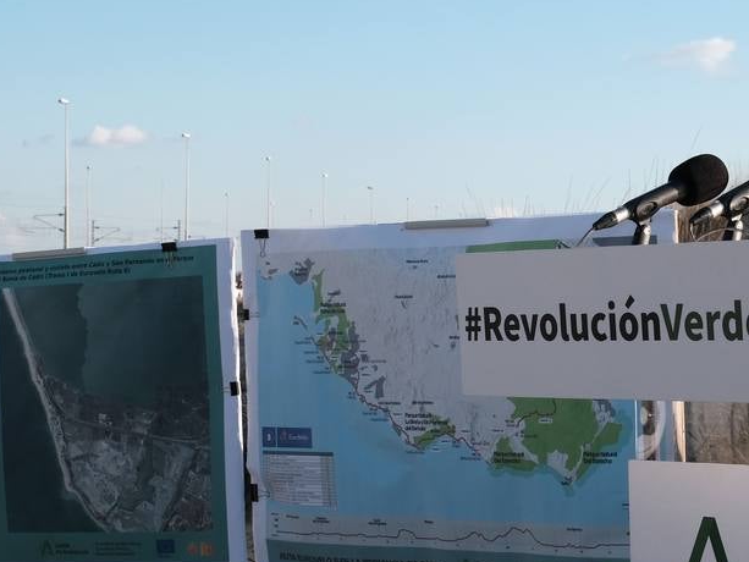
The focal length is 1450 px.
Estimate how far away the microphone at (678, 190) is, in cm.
254.7
